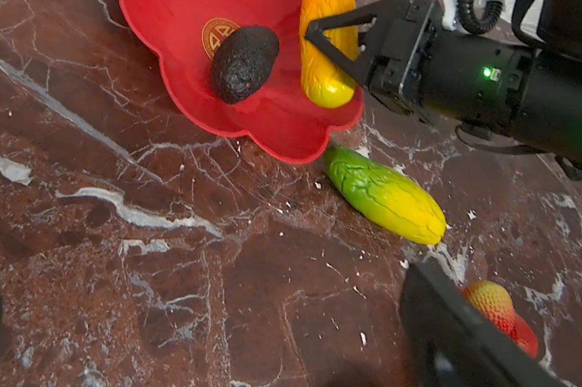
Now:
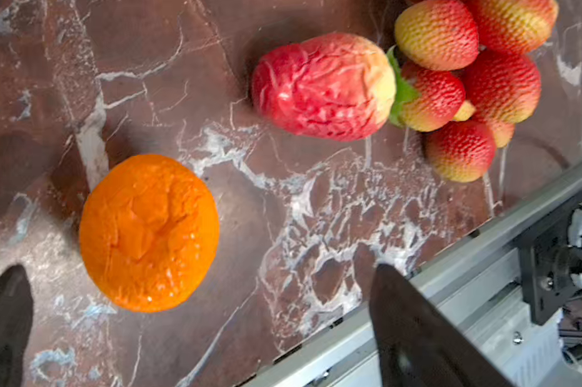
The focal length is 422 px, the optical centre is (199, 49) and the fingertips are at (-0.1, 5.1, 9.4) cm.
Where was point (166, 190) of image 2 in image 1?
out of view
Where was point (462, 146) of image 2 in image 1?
out of view
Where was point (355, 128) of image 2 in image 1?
out of view
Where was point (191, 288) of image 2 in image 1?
out of view
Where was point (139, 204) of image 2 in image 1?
out of view
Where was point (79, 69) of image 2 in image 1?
[221, 373]
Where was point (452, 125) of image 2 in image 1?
out of view
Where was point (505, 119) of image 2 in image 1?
out of view
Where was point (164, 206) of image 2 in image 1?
out of view
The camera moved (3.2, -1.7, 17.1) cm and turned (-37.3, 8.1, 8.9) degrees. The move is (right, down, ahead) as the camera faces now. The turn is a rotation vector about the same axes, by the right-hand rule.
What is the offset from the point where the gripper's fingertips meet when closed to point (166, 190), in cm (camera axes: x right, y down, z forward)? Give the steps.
In image 1: out of view, so can't triangulate
Estimated depth ≈ 14.0 cm
Right of the camera ≈ -1.1 cm
Down from the camera ≈ 4.4 cm
Offset = (right, down, depth) - fingertips = (-1.1, 4.4, 14.0) - (-0.1, 5.1, 9.4) = (-1.0, -0.7, 4.6) cm
Would closing now pinch that exact spot? no
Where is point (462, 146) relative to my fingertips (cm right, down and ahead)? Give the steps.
In image 1: out of view, so can't triangulate
Estimated depth ≈ 26.2 cm
Right of the camera ≈ 16.3 cm
Down from the camera ≈ 5.6 cm
Offset = (right, down, depth) - fingertips = (16.3, 5.6, 26.2) - (-0.1, 5.1, 9.4) = (16.4, 0.5, 16.8) cm
Would closing now pinch that exact spot? no
